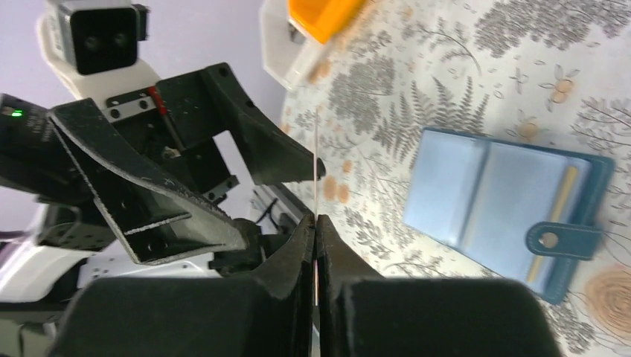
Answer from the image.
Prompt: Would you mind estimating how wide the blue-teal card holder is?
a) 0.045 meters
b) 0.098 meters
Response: b)

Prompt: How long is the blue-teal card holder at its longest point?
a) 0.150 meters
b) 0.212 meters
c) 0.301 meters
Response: a)

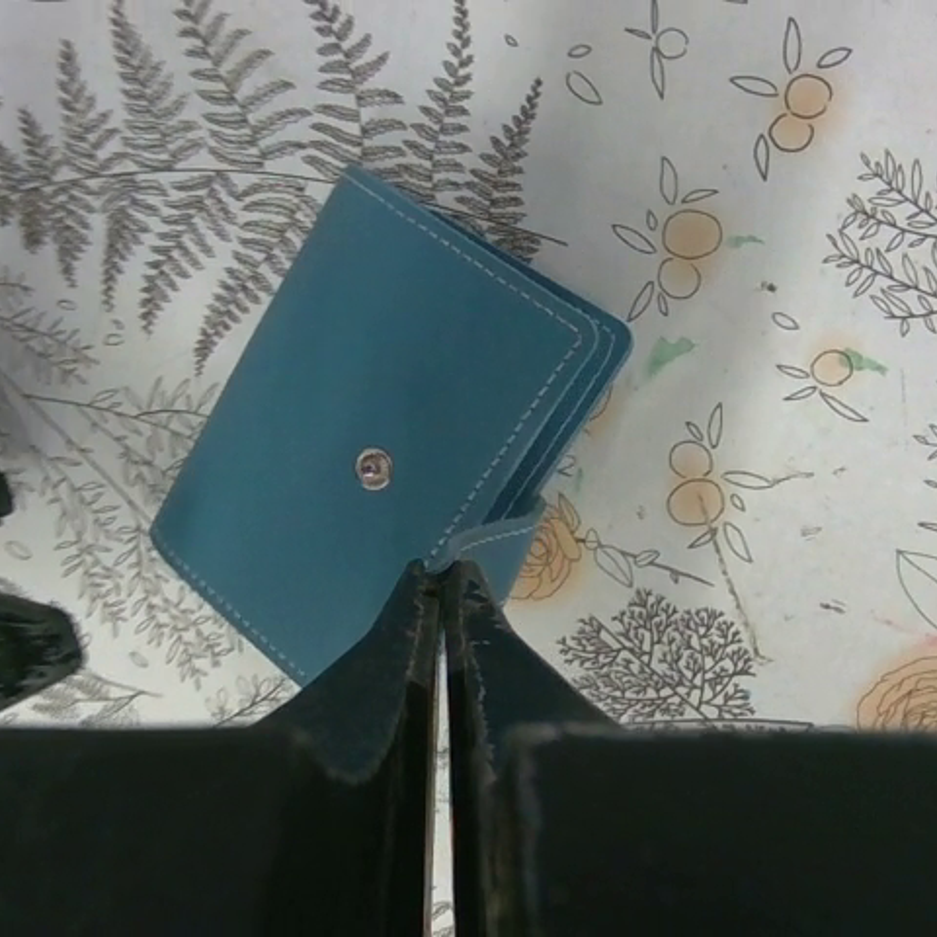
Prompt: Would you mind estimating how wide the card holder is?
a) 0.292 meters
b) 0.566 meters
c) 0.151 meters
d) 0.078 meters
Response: d)

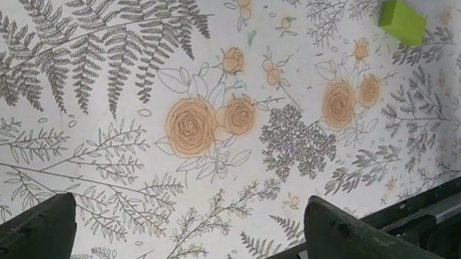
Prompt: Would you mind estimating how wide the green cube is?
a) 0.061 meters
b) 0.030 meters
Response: b)

